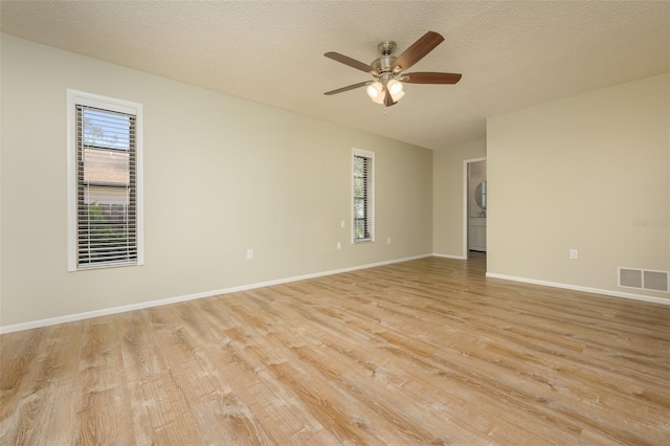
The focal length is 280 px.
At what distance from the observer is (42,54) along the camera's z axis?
2.73 m

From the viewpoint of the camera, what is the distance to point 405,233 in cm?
660

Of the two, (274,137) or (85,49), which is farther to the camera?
(274,137)

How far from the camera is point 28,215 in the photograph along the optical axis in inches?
105

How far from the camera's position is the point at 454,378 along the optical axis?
72.5 inches

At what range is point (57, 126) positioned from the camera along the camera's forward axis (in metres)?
2.80

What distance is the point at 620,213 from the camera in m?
3.66

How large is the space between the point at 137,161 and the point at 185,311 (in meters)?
1.79

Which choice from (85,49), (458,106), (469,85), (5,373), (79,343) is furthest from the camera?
(458,106)

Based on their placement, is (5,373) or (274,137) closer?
(5,373)

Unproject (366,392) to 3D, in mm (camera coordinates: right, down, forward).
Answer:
(193, 1021, 1702)

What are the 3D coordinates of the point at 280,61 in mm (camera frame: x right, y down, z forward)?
(-588, -1729, 3012)

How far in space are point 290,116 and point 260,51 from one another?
169cm

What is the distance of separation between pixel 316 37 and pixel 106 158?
2575mm

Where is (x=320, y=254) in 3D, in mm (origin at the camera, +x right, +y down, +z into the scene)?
(-250, 565, 4984)

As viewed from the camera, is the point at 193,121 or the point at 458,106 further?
the point at 458,106

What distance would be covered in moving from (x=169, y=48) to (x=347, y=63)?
1837mm

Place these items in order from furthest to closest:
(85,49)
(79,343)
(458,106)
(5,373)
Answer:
(458,106), (85,49), (79,343), (5,373)

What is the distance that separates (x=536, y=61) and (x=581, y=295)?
2984 mm

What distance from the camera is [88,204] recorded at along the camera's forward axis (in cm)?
298

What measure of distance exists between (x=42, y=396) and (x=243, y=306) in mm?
1790

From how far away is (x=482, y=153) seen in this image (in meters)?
6.37

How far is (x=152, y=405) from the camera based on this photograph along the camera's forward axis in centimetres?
158
